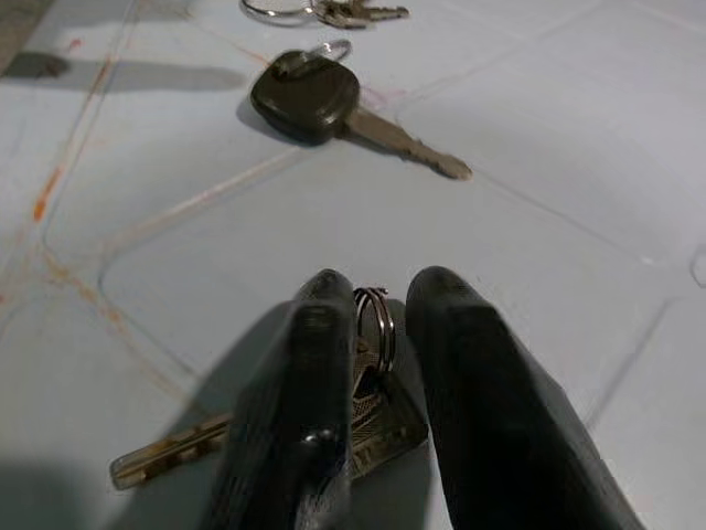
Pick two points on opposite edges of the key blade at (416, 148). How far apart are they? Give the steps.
Real span ≈ 4.6 cm
Edges: (349, 116), (471, 175)
Span in pixels = √((471 − 349)² + (175 − 116)²) = 136 px
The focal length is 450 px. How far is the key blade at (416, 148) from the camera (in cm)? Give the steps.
Distance from the camera = focal length × real span ÷ span in pixels = 450 × 4.6 ÷ 136 = 15.2 cm
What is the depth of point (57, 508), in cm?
7.9
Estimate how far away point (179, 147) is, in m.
0.140
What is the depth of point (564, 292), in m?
0.120
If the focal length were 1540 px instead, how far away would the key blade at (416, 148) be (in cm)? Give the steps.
Distance from the camera = focal length × real span ÷ span in pixels = 1540 × 4.6 ÷ 136 = 52.1 cm
